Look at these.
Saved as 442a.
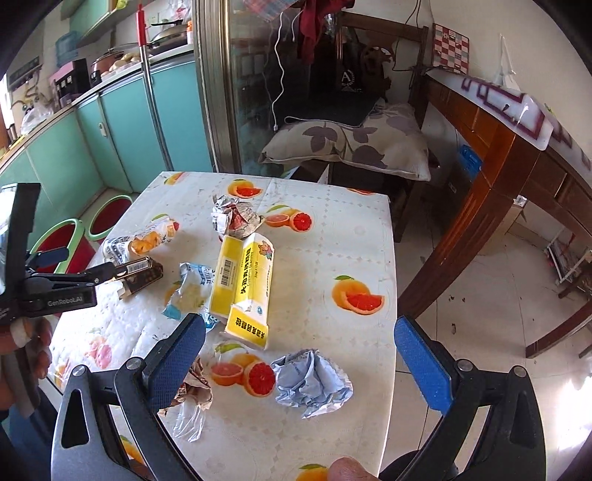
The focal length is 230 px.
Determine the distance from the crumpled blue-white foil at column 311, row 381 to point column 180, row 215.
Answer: 36.4 cm
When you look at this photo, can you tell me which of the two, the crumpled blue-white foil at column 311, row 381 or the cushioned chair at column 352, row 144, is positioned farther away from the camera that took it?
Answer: the cushioned chair
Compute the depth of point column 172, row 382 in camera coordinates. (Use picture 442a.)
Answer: 6.9 cm
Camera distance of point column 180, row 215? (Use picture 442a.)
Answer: 38.8 cm
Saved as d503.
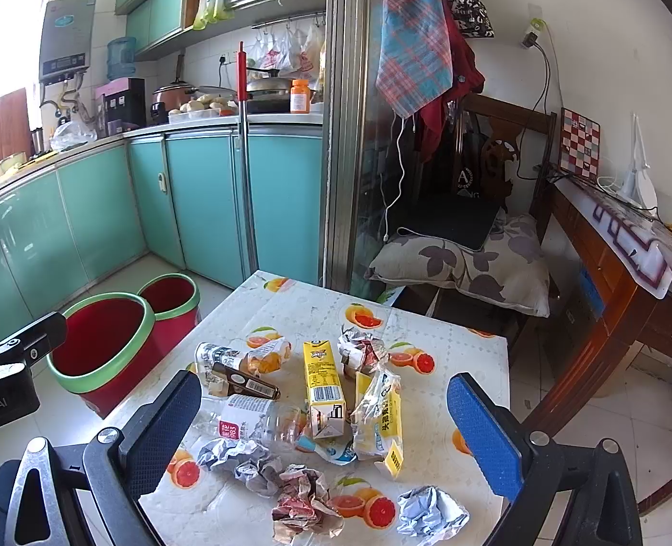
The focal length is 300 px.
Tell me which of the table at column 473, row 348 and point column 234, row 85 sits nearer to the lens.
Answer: the table at column 473, row 348
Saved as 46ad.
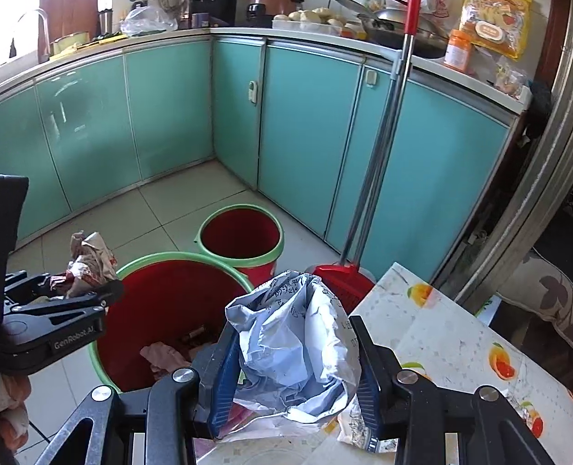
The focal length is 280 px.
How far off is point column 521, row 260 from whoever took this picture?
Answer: 34.0 cm
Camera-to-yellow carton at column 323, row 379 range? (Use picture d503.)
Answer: 32.1 cm
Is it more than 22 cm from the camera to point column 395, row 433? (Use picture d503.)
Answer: yes
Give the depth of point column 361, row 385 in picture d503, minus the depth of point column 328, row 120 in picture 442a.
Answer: -23.9 cm
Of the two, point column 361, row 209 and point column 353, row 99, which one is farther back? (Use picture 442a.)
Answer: point column 353, row 99
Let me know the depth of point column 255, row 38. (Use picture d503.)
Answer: 114.1 cm
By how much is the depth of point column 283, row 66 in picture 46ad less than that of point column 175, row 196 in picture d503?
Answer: 29.5 cm
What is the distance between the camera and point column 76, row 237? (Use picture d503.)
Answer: 107.4 cm
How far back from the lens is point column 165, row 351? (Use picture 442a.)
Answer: 7.3 cm
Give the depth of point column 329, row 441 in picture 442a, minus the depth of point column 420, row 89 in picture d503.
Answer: -30.8 cm
